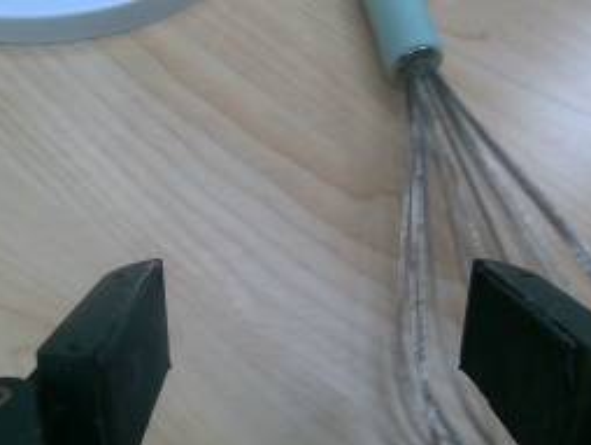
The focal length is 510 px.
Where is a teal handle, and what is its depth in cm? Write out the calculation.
Position in the image: (403, 29)
Edges: (378, 42), (431, 26)
Span in pixels = sqrt((431 - 378)**2 + (42 - 26)**2) = 55 px
True span ~ 2.1 cm
Distance from the camera = focal length * true span / span in pixels = 510 * 2.1 / 55 = 19.5 cm
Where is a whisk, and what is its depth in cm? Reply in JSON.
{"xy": [482, 215], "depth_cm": 19.1}
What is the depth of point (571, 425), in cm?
7.5
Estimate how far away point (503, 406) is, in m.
0.09
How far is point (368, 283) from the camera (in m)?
0.18
